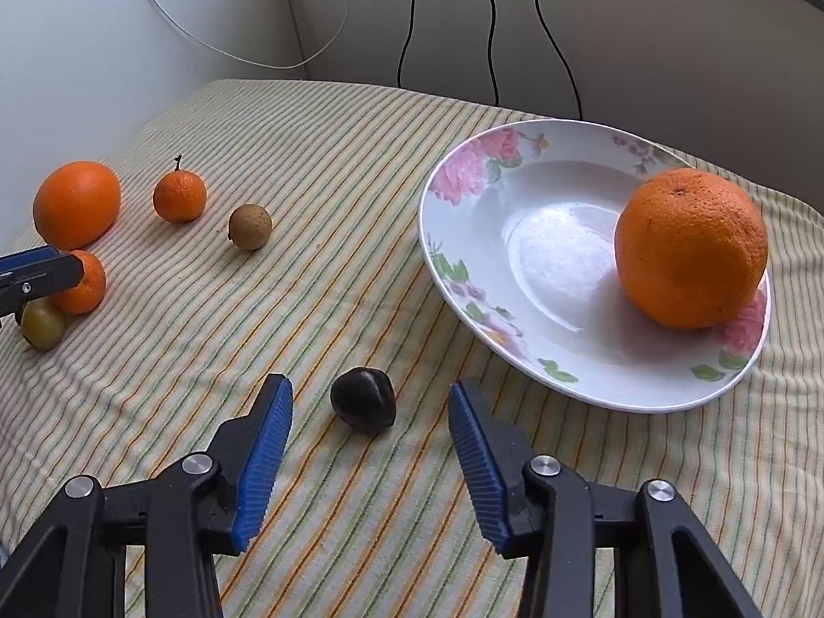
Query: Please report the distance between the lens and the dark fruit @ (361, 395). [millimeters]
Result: 136
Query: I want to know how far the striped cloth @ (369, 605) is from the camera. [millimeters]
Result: 103
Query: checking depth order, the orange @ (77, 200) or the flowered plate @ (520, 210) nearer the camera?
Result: flowered plate
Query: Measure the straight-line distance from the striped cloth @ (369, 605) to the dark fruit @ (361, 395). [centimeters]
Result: 7.5
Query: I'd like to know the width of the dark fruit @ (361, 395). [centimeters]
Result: 2.2
